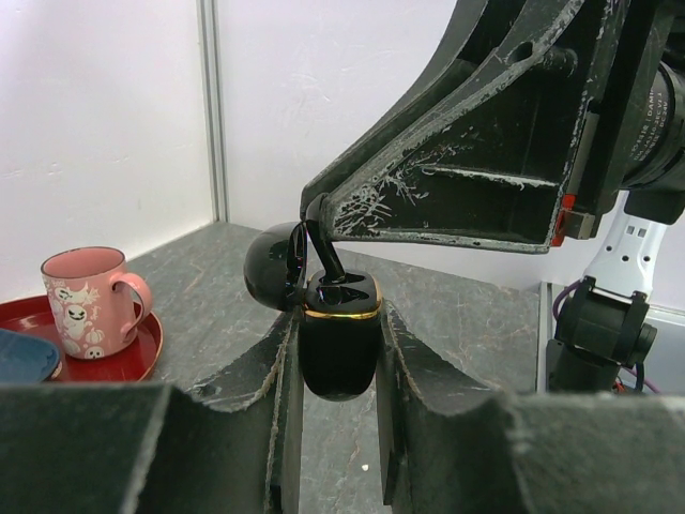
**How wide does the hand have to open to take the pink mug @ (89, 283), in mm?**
approximately 115 mm

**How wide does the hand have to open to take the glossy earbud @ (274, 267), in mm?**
approximately 19 mm

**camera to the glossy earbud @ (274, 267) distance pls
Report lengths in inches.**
approximately 5.0 in

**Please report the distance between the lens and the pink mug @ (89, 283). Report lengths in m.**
approximately 0.467 m

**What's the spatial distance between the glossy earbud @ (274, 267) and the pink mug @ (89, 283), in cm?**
approximately 43.4 cm

